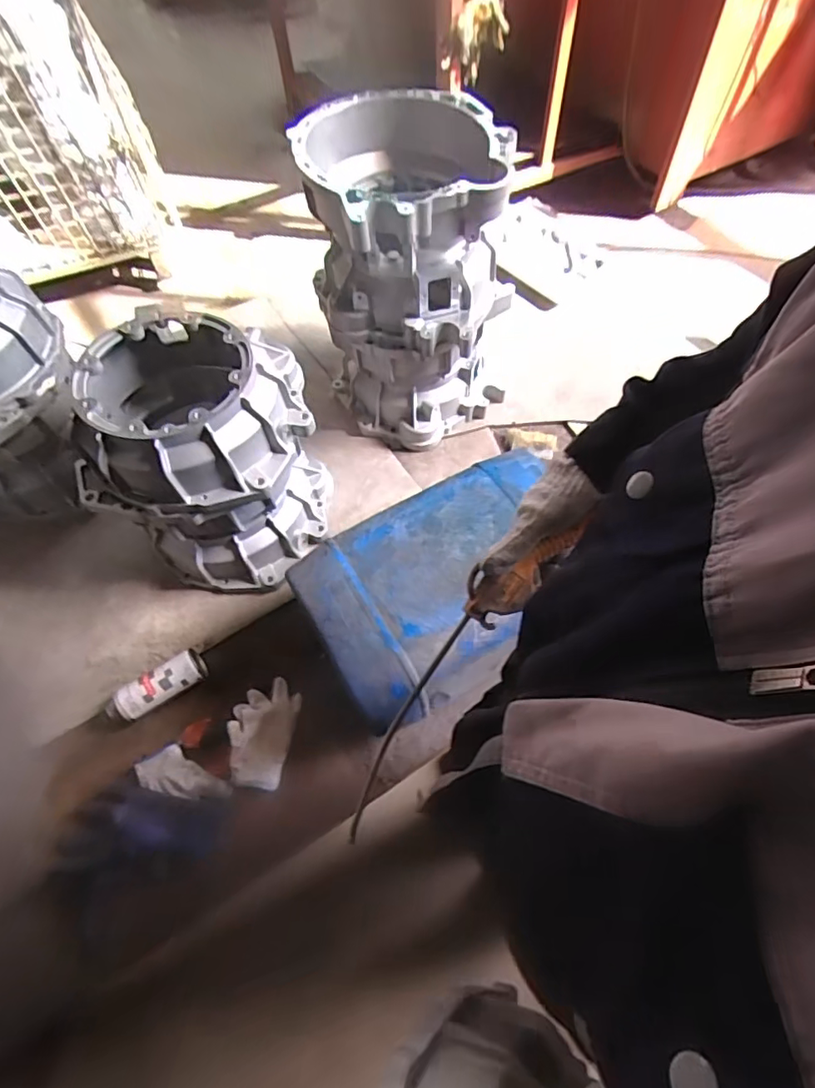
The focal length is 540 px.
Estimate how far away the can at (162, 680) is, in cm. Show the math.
Edges: (107, 716), (204, 659)
Actual span ≈ 18.7 cm
Apparent span = √((204 - 107)² + (716 - 659)²) = 113 px
Depth = focal length · actual span / apparent span = 540 · 18.7 / 113 = 89.4 cm
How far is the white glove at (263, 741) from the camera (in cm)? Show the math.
Edges: (277, 677), (247, 787)
Actual span ≈ 18.6 cm
Apparent span = √((277 - 247)² + (787 - 677)²) = 114 px
Depth = focal length · actual span / apparent span = 540 · 18.6 / 114 = 88.1 cm
